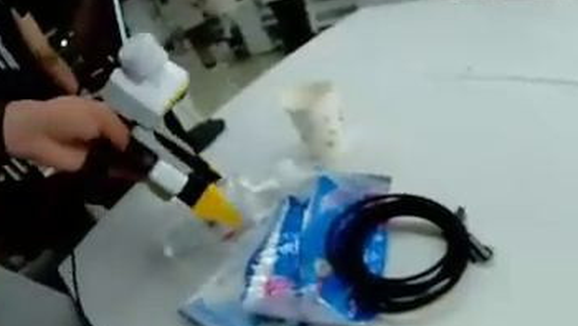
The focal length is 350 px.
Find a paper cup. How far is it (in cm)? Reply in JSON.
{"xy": [312, 105], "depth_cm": 38.6}
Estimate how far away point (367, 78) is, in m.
0.592
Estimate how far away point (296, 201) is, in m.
0.342
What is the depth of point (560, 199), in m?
0.259
